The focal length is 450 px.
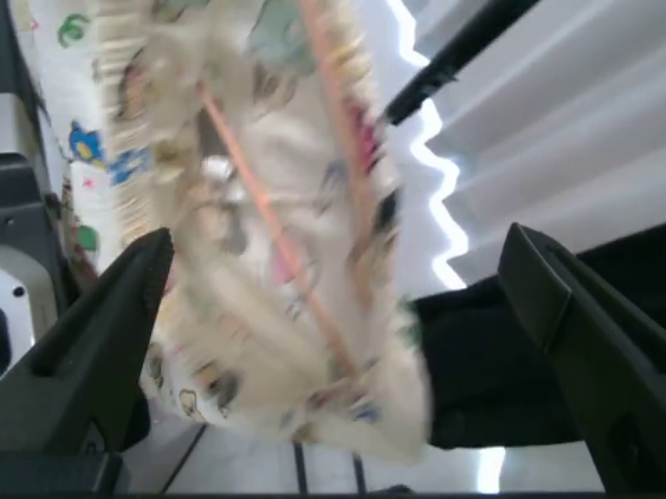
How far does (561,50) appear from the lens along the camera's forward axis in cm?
113.5

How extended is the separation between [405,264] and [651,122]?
0.640 metres

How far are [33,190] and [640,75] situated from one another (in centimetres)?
116.9

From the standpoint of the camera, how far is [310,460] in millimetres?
1057

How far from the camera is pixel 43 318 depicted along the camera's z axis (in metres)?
0.312

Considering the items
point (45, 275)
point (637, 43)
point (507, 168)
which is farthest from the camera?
point (507, 168)

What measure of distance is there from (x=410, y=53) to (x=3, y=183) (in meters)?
1.416

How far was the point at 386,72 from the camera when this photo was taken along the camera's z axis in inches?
56.52

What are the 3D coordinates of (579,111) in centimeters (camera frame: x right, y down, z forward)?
(60.1, -33.8, 112.8)

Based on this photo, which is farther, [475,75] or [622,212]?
[475,75]

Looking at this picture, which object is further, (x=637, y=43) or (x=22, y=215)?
(x=637, y=43)

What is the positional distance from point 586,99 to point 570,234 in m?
0.330

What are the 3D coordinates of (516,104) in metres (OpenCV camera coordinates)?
(0.503, -0.399, 1.260)

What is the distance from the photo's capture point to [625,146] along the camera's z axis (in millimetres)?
1032

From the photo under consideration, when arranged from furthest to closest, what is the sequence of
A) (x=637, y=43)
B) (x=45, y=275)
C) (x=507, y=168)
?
(x=507, y=168), (x=637, y=43), (x=45, y=275)

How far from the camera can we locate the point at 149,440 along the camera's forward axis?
0.671 meters

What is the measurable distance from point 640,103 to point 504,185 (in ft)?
1.243

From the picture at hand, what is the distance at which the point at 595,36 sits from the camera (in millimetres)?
1060

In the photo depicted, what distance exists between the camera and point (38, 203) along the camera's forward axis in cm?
33.2

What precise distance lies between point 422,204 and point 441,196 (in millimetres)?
78

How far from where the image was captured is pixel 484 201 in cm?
136.2

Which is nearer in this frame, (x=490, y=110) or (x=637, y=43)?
(x=637, y=43)

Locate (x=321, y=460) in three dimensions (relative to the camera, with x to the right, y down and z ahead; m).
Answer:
(-0.030, 0.507, 1.068)
